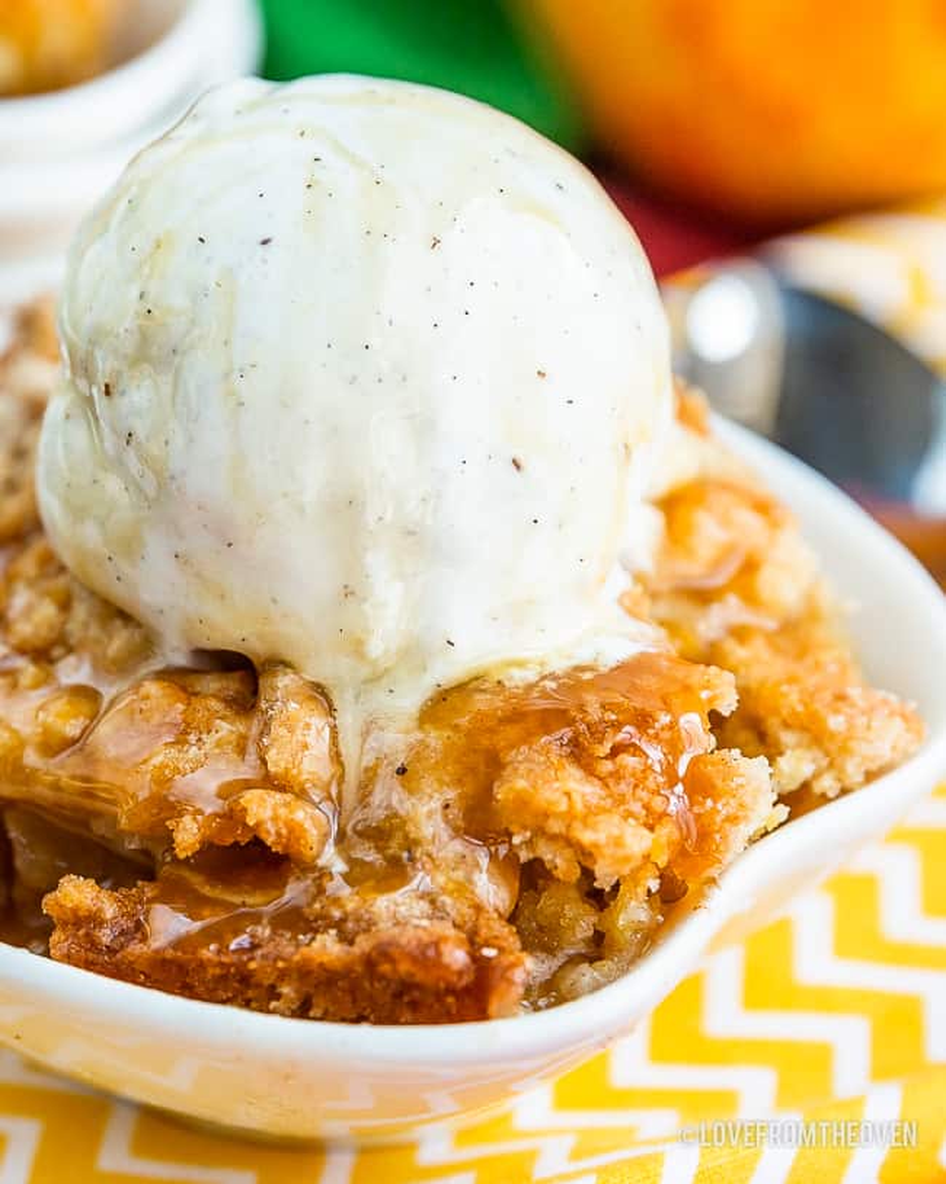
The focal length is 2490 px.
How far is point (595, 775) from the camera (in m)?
0.209
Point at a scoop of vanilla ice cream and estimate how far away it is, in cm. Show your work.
Position in the image: (357, 391)
Endpoints: (77, 238), (623, 535)
Size in the image = √((623 - 77)² + (535 - 238)²) = 622 px
Actual size ≈ 5.4 cm
Depth = focal length · actual size / size in the image = 2490 · 5.4 / 622 = 21.6 cm
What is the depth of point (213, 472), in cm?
21.4
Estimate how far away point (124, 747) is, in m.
0.214
